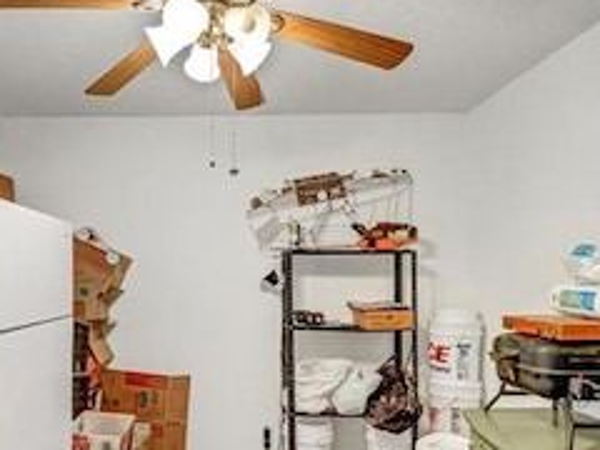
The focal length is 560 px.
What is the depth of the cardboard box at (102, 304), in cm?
332.4
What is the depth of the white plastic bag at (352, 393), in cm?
321.3
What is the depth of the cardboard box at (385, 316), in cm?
314.6
